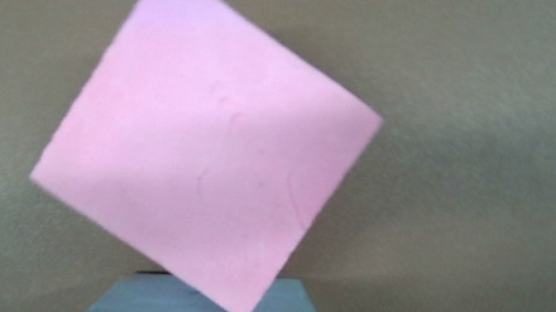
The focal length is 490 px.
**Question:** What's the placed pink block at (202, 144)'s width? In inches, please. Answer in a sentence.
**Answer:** The placed pink block at (202, 144) has a width of 2.4 in.

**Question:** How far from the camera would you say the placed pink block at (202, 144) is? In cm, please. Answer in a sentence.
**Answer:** The camera is separated from the placed pink block at (202, 144) by 11.5 cm.

